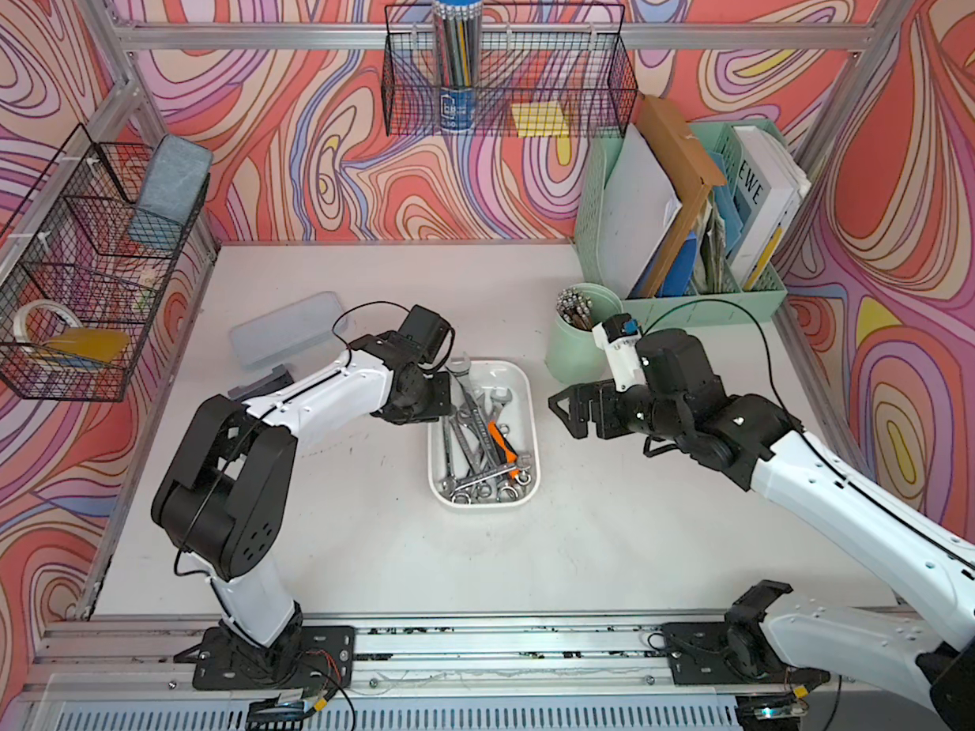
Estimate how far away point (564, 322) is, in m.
0.906
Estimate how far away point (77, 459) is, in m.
0.845
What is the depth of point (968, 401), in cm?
76.4
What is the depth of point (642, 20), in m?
0.921
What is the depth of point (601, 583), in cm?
81.7
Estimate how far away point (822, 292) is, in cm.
108.0
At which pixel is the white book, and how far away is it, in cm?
(778, 182), 95.4 cm
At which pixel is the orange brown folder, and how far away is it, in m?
(693, 171), 0.855 m
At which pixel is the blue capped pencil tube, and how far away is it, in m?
(457, 32), 0.755 m
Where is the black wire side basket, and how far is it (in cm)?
(87, 265), 81.9 cm
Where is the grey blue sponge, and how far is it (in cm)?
(173, 190), 82.7 cm
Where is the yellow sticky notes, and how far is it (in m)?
(543, 119), 0.933 m
